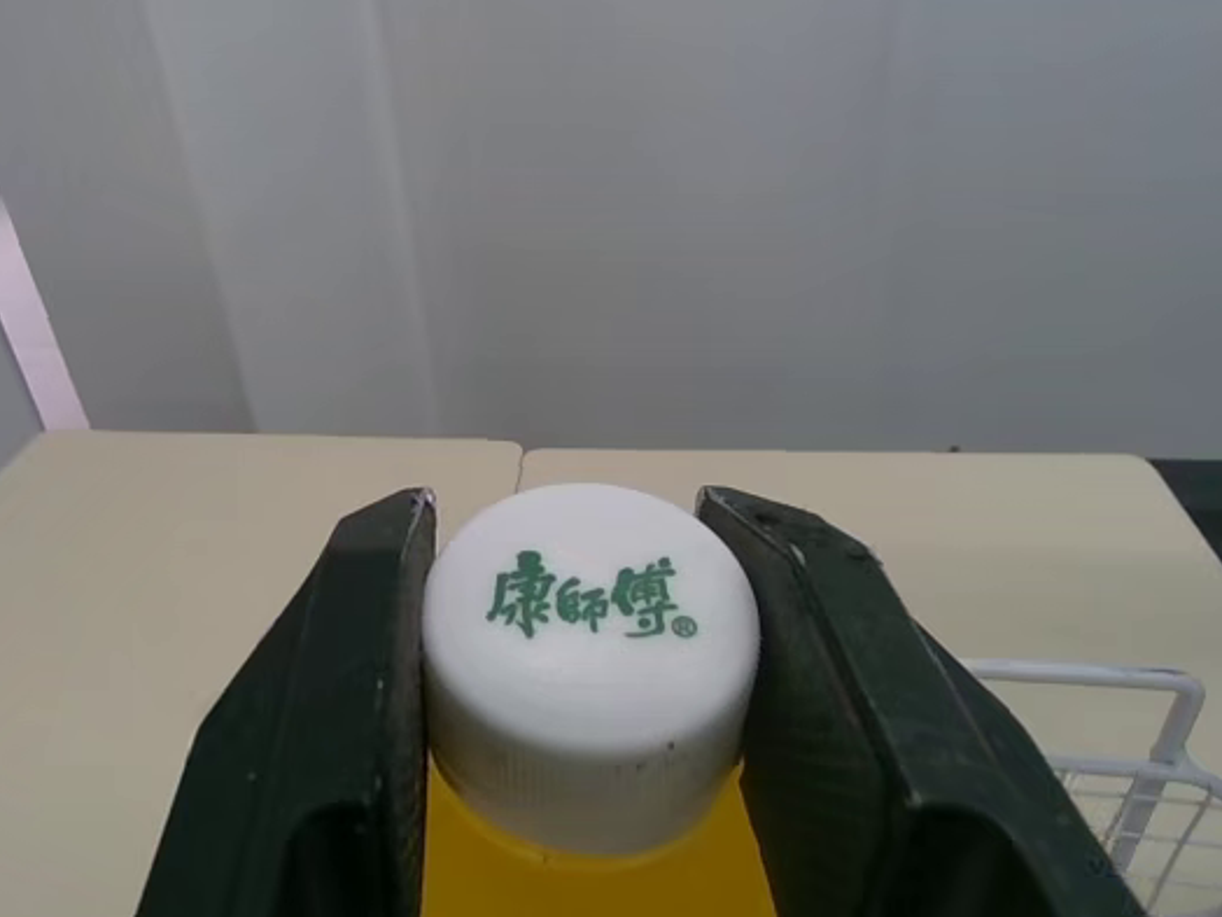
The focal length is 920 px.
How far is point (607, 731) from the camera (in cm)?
7.2
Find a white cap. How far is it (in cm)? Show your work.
Location: (588, 633)
Endpoints: (591, 486), (591, 852)
Size in the image = 852 - 486 = 366 px
Real size: about 3.3 cm
Distance = focal length * real size / size in the image = 920 * 3.3 / 366 = 8.3 cm
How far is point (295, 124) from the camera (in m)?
0.76
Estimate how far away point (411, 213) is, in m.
0.82
